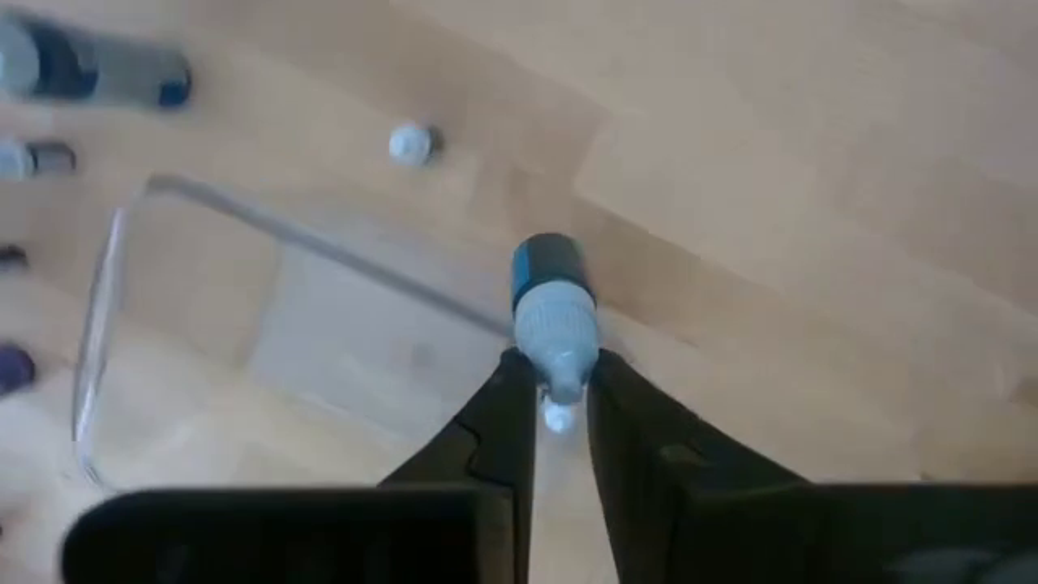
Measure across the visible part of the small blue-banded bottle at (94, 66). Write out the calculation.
Actual size ≈ 3.0 cm
Edges: (92, 103), (97, 33)
Size in the image = sqrt((97 - 92)^2 + (103 - 33)^2) = 70 px
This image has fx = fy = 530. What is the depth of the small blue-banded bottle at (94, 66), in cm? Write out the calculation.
Depth = focal length * actual size / size in the image = 530 * 3.0 / 70 = 22.7 cm
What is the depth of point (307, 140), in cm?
28.6
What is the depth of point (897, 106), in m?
0.246
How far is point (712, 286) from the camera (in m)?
0.280
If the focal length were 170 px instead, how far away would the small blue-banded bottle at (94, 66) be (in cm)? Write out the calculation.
Depth = focal length * actual size / size in the image = 170 * 3.0 / 70 = 7.3 cm
